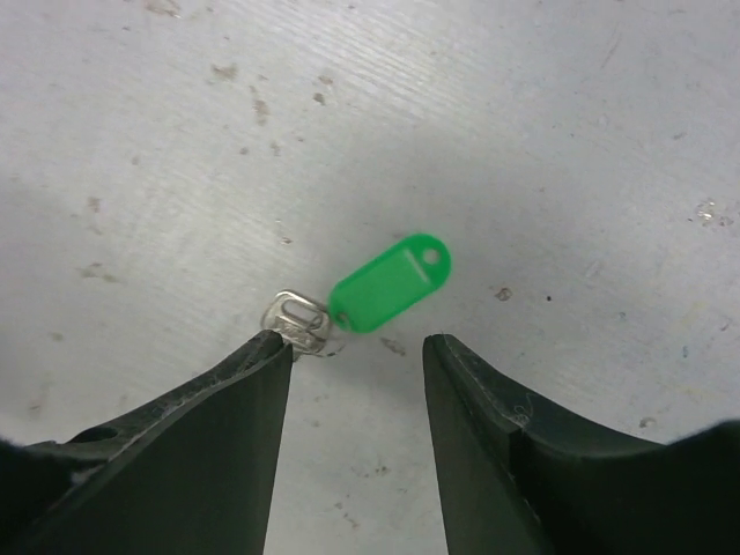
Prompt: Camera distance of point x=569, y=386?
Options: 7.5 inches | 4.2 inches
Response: 7.5 inches

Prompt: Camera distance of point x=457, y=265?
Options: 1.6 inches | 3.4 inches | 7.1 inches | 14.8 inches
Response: 7.1 inches

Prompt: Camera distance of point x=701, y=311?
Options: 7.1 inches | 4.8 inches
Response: 7.1 inches

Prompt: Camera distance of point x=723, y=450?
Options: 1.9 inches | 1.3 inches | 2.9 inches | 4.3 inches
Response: 1.3 inches

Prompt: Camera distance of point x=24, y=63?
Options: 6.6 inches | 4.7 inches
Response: 6.6 inches

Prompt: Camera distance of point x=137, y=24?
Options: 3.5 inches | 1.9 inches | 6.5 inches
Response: 6.5 inches

